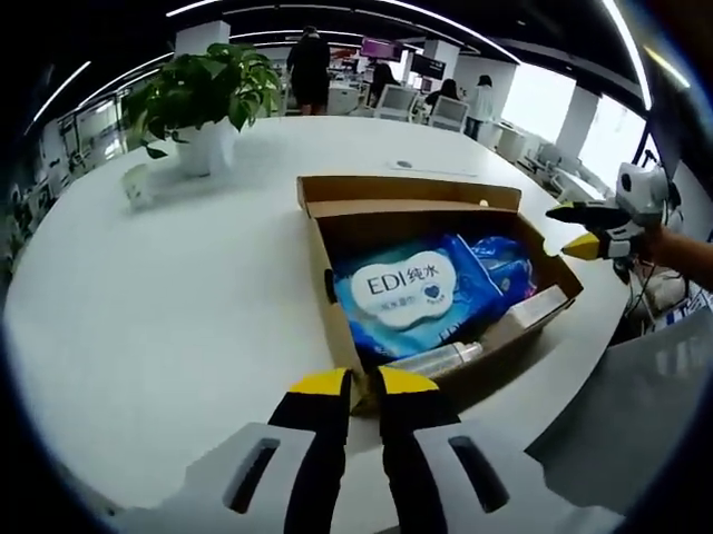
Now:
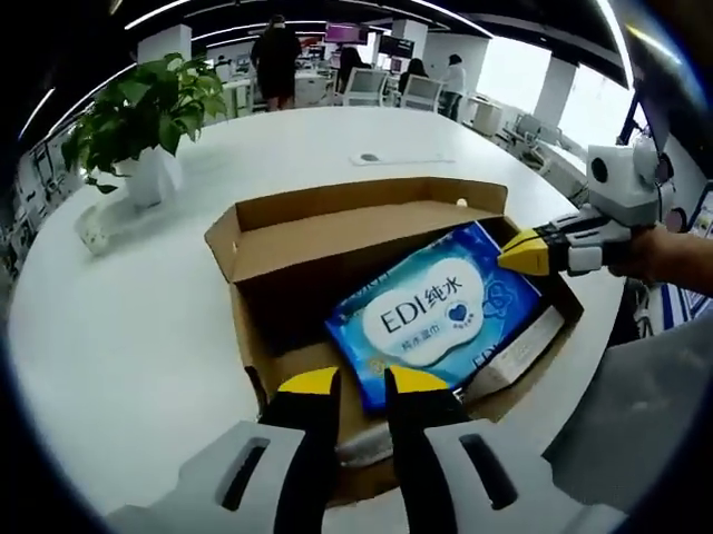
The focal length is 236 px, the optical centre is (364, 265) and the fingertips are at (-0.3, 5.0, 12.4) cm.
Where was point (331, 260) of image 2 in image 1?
[382, 220]
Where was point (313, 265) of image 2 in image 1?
[368, 221]
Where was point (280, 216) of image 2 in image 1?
[337, 194]
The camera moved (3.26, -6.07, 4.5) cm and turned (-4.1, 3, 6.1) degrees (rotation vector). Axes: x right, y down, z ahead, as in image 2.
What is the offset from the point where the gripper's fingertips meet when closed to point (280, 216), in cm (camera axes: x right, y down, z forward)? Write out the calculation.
Same point in image 1: (337, 194)
Lens distortion: small
Without the rotation = (337, 194) rotated by (4.1, -3, -6.1) degrees = (315, 179)
Parallax in y = 179 − 216 = -37 px
Pixels from centre = 179 − 265 = -86 px
Depth = (focal length × move down − pixels from centre × move ahead) / parallax = (236 × (-6.07) − (-86) × 4.5) / (-37) = (-1432.52 − (-387)) / (-37) = -1045.52 / (-37) = 28.3 cm
Right of the camera ≈ -10.8 cm
Down from the camera ≈ -6.2 cm
Offset = (right, down, depth) − fingertips = (-10.8, -6.2, 28.3) − (-0.3, 5.0, 12.4) = (-10.5, -11.2, 15.9) cm
Would the fingertips close on that exact spot? no
